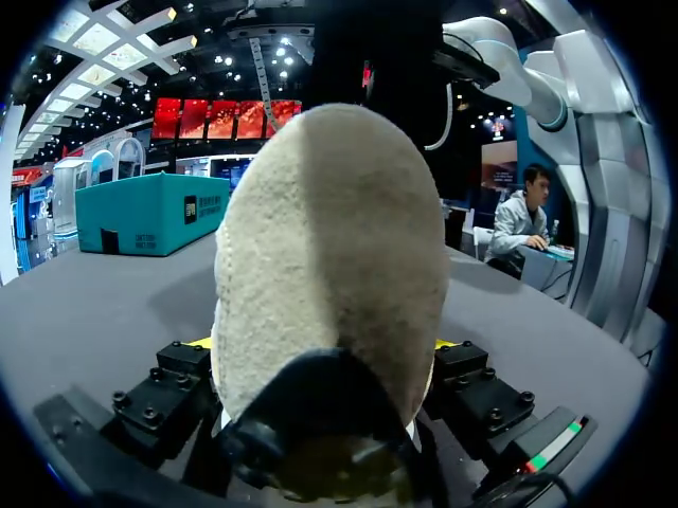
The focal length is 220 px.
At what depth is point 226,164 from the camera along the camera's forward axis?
16.540 feet

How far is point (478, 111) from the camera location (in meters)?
3.566

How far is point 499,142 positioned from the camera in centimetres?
332.6

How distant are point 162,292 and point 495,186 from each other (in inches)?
202.83

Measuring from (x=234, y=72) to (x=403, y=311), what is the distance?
264.07 inches

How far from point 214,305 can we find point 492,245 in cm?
159.0

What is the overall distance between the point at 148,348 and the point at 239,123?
19.932ft

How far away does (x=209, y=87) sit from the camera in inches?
159.35

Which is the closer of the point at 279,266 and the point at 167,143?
the point at 279,266

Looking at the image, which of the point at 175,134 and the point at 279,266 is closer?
the point at 279,266

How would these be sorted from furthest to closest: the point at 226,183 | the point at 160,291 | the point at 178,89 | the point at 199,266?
the point at 178,89 > the point at 226,183 > the point at 199,266 > the point at 160,291

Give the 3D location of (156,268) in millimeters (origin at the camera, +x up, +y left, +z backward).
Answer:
(-24, 257, -257)

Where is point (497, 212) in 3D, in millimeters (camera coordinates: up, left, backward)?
(264, -1099, -1164)

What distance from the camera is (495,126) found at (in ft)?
10.890

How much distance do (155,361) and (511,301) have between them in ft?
1.224

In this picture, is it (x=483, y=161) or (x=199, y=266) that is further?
(x=483, y=161)

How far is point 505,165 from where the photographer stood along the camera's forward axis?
3.294m

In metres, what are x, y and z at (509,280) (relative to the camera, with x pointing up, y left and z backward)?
(-0.049, -0.303, -0.290)

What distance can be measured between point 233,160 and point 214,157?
20.82 inches

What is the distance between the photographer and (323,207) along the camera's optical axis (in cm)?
5.2

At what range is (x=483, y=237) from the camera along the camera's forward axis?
1.452 metres

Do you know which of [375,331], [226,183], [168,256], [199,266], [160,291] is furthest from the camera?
[226,183]

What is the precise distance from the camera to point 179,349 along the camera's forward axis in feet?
0.227
